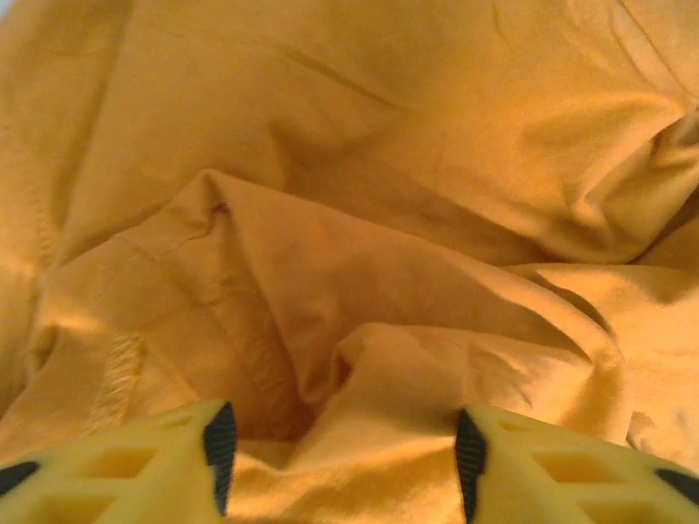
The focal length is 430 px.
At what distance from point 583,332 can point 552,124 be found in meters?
0.07

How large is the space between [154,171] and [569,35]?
5.31 inches

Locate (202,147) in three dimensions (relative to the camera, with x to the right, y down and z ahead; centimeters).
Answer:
(-3.8, -3.2, 11.8)

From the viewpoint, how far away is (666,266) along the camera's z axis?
0.469 feet

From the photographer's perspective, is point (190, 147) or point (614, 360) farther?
point (614, 360)

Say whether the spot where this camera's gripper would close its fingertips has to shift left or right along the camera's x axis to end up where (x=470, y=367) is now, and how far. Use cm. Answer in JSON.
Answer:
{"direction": "right", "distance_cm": 3.2}

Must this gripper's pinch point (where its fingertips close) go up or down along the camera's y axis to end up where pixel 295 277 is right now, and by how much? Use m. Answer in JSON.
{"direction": "up", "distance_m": 0.031}

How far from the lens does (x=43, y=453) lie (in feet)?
0.23

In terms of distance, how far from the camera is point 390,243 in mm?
121

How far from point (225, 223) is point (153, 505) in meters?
0.07

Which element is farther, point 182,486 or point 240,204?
point 240,204

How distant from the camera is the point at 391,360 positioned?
101 millimetres

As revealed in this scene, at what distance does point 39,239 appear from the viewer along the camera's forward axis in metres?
0.11

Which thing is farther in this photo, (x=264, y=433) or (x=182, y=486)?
(x=264, y=433)

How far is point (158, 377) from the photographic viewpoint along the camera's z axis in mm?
108

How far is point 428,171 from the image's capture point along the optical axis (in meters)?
0.14

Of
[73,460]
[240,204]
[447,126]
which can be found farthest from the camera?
[447,126]

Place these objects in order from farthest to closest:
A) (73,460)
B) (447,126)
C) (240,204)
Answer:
(447,126), (240,204), (73,460)

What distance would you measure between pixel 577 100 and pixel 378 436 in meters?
0.12

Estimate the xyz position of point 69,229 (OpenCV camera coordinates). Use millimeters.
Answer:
(-72, -9, 112)

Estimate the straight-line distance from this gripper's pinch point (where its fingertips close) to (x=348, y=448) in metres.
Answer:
0.01

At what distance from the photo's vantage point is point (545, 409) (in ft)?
0.43

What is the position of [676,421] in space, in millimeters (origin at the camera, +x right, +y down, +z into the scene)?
(145, 68, 184)

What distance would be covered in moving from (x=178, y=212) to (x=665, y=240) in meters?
0.16

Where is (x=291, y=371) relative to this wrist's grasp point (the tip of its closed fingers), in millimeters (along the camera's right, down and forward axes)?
(-15, -5, 25)

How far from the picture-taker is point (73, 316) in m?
0.11

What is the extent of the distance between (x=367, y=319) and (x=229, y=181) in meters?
0.05
